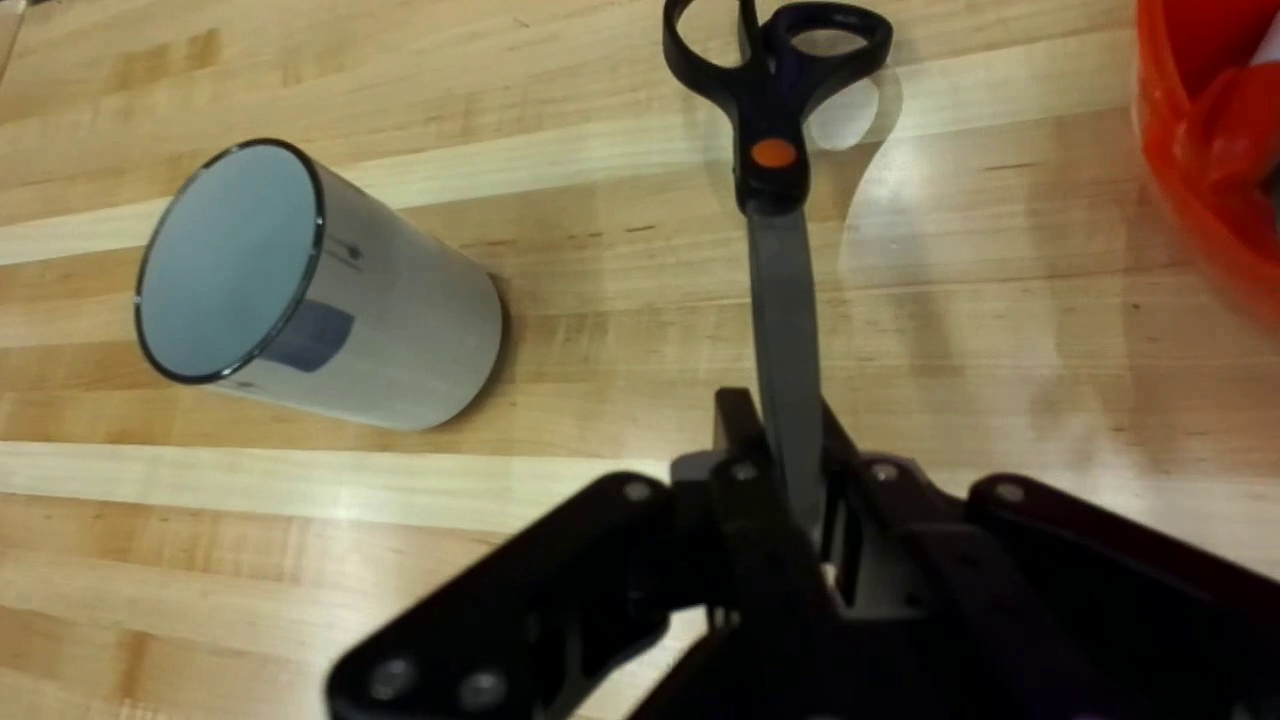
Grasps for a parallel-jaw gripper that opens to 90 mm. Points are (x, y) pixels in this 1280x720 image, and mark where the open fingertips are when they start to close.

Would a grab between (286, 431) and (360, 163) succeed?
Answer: Yes

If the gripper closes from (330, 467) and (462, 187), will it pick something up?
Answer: No

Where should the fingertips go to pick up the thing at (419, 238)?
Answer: [[256, 425], [368, 165]]

